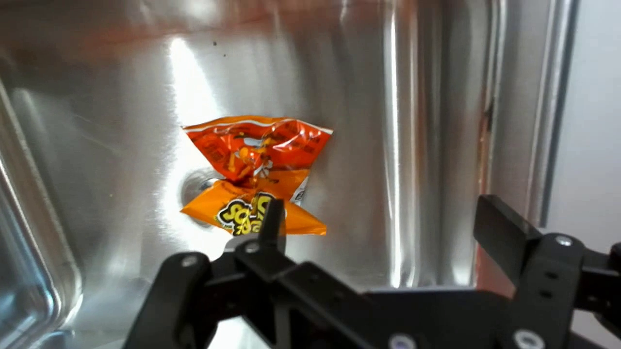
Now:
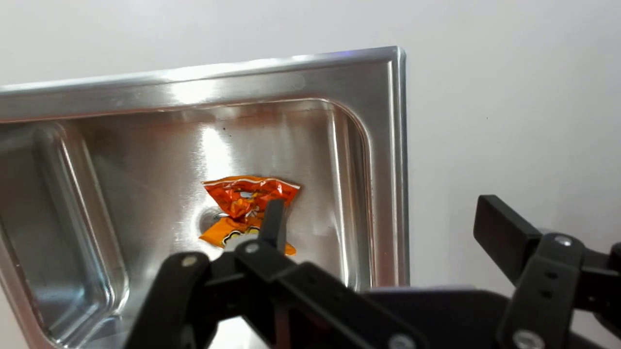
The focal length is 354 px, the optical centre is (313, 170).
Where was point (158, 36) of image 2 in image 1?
out of view
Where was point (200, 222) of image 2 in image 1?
[182, 193]
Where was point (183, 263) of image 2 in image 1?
on the gripper
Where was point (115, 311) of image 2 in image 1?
[63, 323]
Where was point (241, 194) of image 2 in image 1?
[246, 141]
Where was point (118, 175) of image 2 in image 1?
[56, 125]
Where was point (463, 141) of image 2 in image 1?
out of view
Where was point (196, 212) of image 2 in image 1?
[176, 177]
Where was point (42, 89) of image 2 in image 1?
out of view
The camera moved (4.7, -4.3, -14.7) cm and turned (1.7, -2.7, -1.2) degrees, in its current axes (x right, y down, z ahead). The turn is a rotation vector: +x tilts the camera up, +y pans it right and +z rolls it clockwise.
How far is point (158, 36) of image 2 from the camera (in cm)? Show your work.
Same point in image 1: out of view, so can't triangulate
Depth by eye ≈ 31.4 cm
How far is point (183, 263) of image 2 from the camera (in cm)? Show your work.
Same point in image 1: it moves with the camera, so can't triangulate
Depth by eye ≈ 10.5 cm
